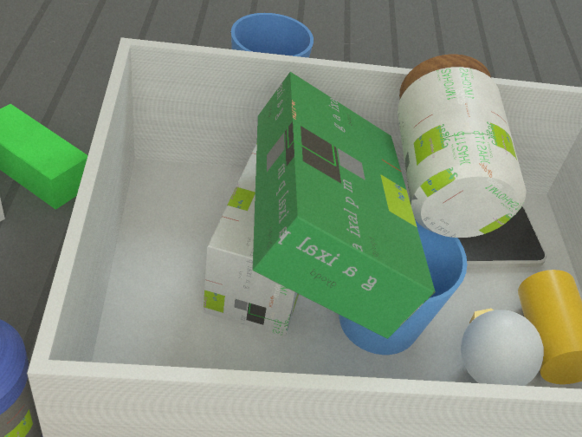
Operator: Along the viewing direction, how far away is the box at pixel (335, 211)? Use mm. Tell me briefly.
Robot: About 396 mm from the camera.
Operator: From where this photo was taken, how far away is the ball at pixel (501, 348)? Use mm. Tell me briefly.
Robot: 486 mm, roughly.
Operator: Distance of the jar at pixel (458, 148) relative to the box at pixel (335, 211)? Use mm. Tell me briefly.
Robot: Straight line: 116 mm.
